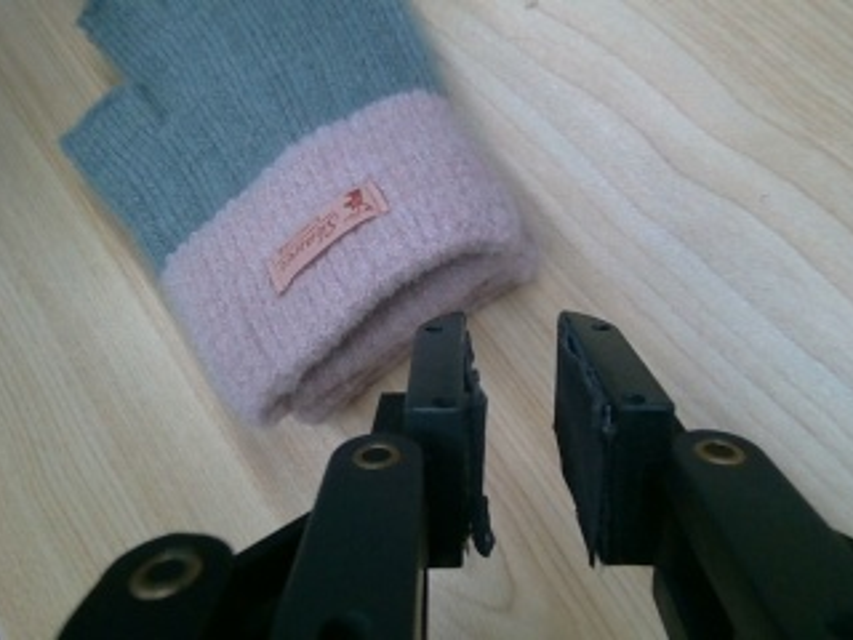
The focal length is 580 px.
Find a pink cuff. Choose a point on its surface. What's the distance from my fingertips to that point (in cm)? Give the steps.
Where the fingertips would meet: pixel (508, 364), depth ≈ 11.2 cm
Pink cuff: pixel (353, 308), depth ≈ 12.3 cm
Ahead = object depth - fingertip depth = 12.3 - 11.2 = 1.1 cm
Right of the fingertips ≈ -3.2 cm
Down from the fingertips ≈ -1.1 cm
Distance = √(ahead² + right² + down²) = √(1.1² + (-3.2)² + (-1.1)²) = 3.6 cm
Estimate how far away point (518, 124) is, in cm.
16.8
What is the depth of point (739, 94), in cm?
16.2
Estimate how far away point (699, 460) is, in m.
0.069
